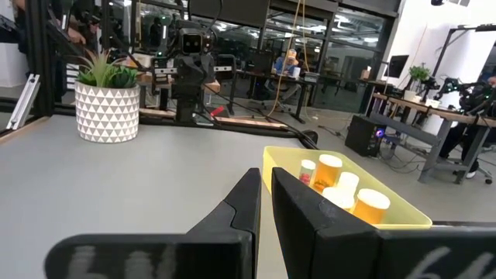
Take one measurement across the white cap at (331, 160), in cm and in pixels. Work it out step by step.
Physical size: about 4.6 cm
Edge pixels: (319, 157), (342, 164)
Size in pixels = sqrt((342 - 319)^2 + (164 - 157)^2) = 24 px
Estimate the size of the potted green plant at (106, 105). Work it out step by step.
Physical size: about 19.8 cm
Edge pixels: (106, 52), (106, 142)
Size in pixels = 142 - 52 = 90 px
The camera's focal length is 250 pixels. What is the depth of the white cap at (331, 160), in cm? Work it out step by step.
Depth = focal length * physical size / size in pixels = 250 * 4.6 / 24 = 47.9 cm
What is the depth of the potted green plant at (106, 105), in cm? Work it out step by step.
Depth = focal length * physical size / size in pixels = 250 * 19.8 / 90 = 55.0 cm
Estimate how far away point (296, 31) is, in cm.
484.8
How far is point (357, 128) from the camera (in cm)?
354.4
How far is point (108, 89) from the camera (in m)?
0.516
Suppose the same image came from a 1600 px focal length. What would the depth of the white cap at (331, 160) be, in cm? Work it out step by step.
Depth = focal length * physical size / size in pixels = 1600 * 4.6 / 24 = 306.7 cm
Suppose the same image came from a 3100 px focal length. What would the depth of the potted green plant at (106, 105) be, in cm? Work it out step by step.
Depth = focal length * physical size / size in pixels = 3100 * 19.8 / 90 = 682.0 cm
